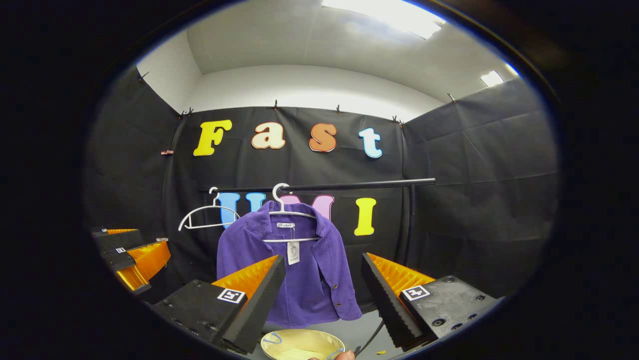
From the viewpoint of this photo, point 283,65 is 57.7 in away.
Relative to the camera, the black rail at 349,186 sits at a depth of 15.5 in.
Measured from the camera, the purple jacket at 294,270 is 18.1 in away.
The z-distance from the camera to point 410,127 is 48.4 in.
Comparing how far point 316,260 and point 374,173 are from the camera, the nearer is point 316,260.
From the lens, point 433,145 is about 38.6 in away.
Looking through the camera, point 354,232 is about 41.3 in away.
